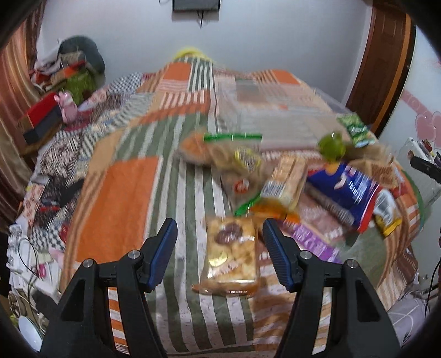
Question: Looking at this photo, what's the depth of the green bag at column 355, row 128? (in mm)
Answer: 206 millimetres.

Question: The cracker pack at column 285, row 179 and the spot at column 242, row 58: which is further from the camera?
Answer: The spot at column 242, row 58, by depth.

Question: Along the viewing direction, how far away is the spot at column 184, row 179? (in mm)
Answer: 230 millimetres.

Question: As seen in the photo, which lies farther from the camera: the patchwork bedspread at column 129, row 192 or the blue bag at column 345, row 187?
Answer: The patchwork bedspread, by depth.

Question: When you look at this photo, can you tell me which of the two, the spot at column 109, row 149 or the spot at column 205, row 97, is positioned farther away from the camera that took it?
Answer: The more distant is the spot at column 205, row 97.

